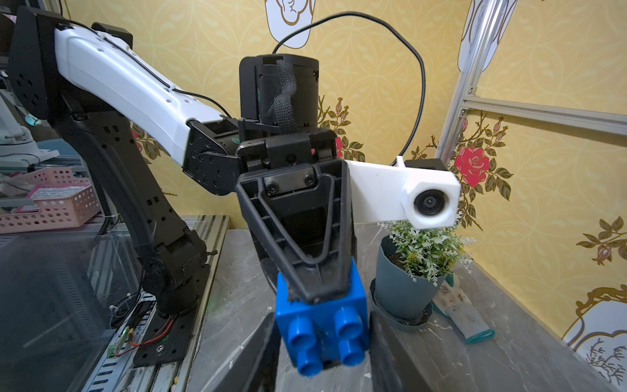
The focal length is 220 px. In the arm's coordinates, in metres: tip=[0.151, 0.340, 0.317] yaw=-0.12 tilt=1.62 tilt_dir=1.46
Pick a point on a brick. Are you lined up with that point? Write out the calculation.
Brick: pixel (322, 326)
Spot straight below the gripper: (321, 322)
Error right in the picture ≈ -0.002 m
Error up in the picture ≈ -0.011 m
Picture right, in the arm's axes = (cos(yaw), sin(yaw)) = (cos(-0.12), sin(-0.12)) = (0.993, -0.120)
Picture up, in the arm's axes = (-sin(yaw), cos(yaw)) = (0.120, 0.993)
Move = error right · picture right + error up · picture up = -0.002 · (0.993, -0.120) + (-0.011) · (0.120, 0.993) = (-0.003, -0.011) m
New position = tip + move = (0.151, 0.340) + (-0.003, -0.011) = (0.148, 0.329) m
Distance to move = √((-0.003)² + (-0.011)²) = 0.011 m
Lined up (within 0.02 m)? 0.011 < 0.02, so yes
